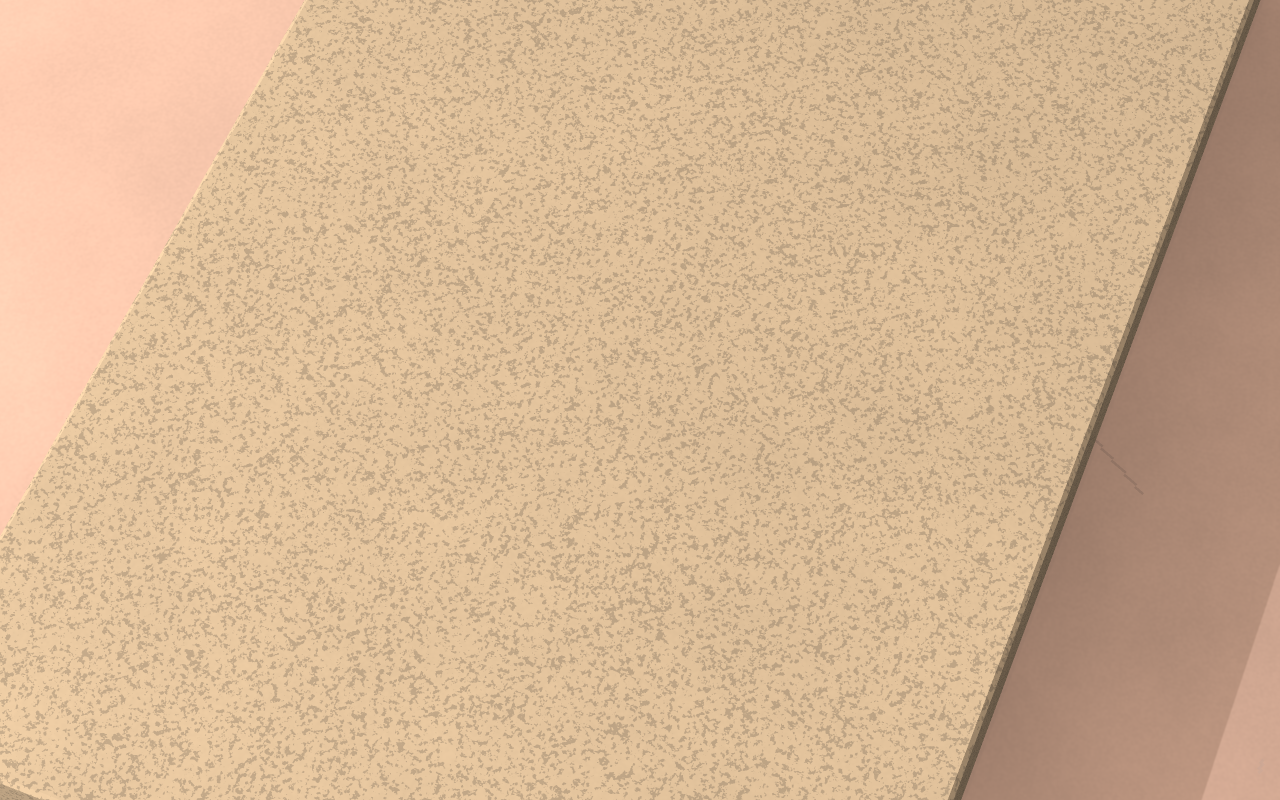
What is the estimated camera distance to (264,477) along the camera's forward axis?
0.470 meters

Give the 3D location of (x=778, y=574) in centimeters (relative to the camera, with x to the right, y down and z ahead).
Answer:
(2.2, 2.8, 46.2)

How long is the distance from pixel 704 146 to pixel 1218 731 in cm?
13.1

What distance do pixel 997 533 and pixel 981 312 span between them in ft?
0.134

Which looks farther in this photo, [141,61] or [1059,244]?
[141,61]

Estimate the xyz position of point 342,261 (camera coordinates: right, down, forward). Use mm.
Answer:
(-50, -23, 490)

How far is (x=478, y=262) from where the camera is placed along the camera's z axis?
19.27 inches

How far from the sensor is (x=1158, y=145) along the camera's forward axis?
1.643ft

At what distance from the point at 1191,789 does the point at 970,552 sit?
56 millimetres

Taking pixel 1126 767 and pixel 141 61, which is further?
pixel 141 61

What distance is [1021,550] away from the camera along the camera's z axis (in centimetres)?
46.4

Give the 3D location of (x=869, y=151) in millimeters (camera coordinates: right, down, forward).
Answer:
(39, -42, 500)

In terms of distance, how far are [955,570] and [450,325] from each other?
9.3 cm

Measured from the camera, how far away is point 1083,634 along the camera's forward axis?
1.608ft

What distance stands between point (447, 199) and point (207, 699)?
0.320ft

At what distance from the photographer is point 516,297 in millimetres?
486

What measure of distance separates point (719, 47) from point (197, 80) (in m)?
0.102

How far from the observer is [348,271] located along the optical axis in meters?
0.489

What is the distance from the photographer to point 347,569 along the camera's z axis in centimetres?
46.2

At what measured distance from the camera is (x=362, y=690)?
0.452 meters
